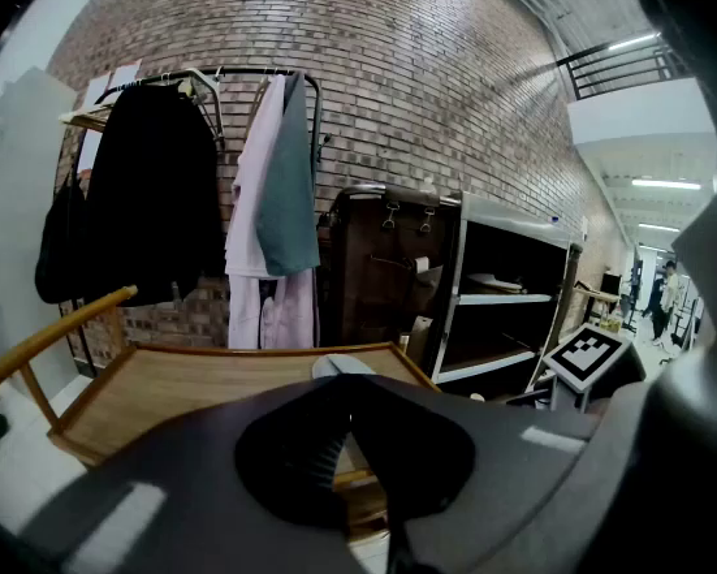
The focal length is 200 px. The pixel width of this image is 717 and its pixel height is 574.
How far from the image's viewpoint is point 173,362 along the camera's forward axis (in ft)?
0.977

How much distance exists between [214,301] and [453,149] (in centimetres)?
146.0

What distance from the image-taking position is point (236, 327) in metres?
0.500

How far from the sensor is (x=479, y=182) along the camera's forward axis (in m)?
1.016

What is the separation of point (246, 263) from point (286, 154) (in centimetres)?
23.8

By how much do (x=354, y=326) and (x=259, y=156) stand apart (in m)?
0.478

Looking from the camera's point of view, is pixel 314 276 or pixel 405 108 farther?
pixel 405 108

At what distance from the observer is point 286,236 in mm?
361

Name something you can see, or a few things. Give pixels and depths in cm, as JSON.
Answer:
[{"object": "rack", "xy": [319, 121], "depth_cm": 52.7}]

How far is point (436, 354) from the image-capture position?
0.583m

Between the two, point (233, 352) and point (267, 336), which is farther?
point (267, 336)

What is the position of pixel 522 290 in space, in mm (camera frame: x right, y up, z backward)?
(711, -22, -720)

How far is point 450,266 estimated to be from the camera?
52.6cm

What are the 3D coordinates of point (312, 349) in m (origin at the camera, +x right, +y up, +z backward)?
(-0.102, -0.141, -0.425)

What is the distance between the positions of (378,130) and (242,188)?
779mm

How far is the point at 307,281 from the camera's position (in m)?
0.500

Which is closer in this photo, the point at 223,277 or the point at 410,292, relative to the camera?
the point at 410,292

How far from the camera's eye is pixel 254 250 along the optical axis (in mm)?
359
